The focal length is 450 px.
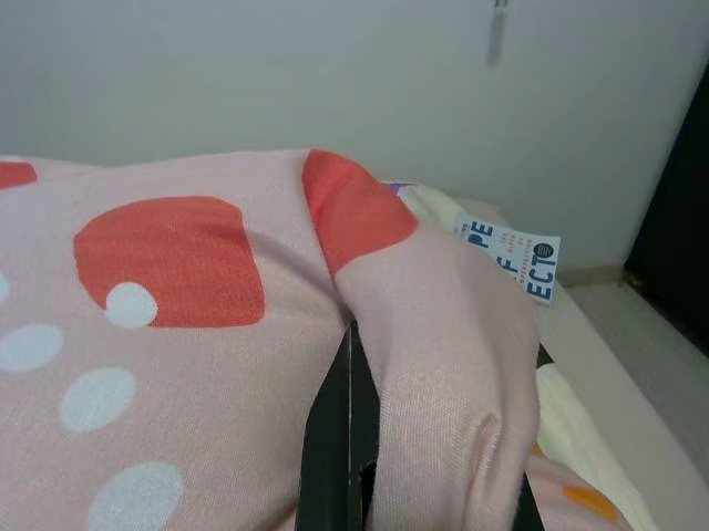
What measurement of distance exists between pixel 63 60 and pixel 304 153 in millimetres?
981

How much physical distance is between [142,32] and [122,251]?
94.0cm

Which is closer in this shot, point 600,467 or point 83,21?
point 600,467

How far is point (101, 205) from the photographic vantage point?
123 mm

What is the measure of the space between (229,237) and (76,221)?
40 mm

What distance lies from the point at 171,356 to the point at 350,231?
50 millimetres

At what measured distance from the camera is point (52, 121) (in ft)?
3.050

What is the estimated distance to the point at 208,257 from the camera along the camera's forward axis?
0.112 m

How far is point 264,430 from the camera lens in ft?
0.291

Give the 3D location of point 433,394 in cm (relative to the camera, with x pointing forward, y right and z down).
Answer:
(7.0, 1.2, 2.0)

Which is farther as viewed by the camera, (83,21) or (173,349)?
(83,21)

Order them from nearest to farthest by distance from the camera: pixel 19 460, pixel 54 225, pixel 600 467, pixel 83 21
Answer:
pixel 19 460, pixel 54 225, pixel 600 467, pixel 83 21

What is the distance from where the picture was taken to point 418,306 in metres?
0.086

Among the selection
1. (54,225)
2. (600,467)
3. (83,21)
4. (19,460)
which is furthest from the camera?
(83,21)

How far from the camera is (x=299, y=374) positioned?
10.0 cm

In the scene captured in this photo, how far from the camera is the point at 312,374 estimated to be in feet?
0.333

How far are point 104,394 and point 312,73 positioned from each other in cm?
95.6

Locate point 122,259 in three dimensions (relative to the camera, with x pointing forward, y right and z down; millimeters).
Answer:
(108, -55, -1)

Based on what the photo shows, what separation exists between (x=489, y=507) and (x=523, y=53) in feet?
3.610

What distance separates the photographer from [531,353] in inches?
3.62

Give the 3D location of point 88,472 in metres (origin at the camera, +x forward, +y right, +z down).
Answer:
(0.078, -0.046, 0.036)

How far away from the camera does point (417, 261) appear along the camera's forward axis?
0.099 metres
